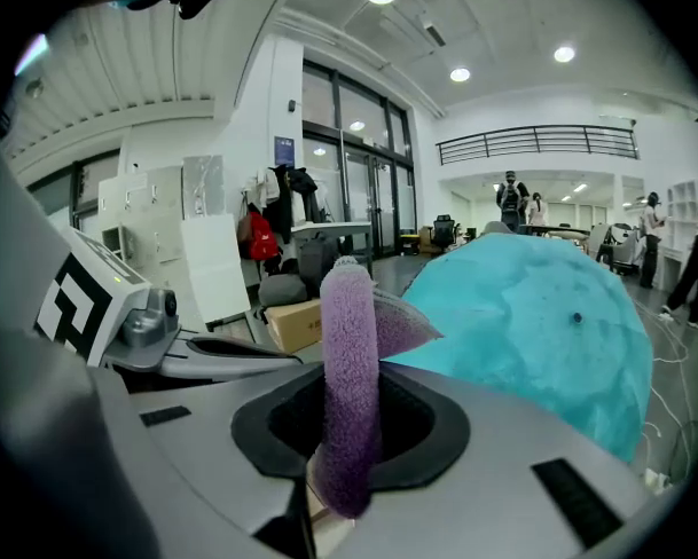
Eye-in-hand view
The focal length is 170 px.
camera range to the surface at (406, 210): 4.48 m
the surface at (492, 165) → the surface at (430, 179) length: 1.95 m
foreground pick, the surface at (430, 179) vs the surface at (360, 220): The surface at (360, 220)
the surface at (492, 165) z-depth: 3.52 m
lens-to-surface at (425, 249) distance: 4.22 m
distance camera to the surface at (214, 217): 1.37 m
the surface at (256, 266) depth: 2.00 m
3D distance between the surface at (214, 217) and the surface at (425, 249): 4.35 m
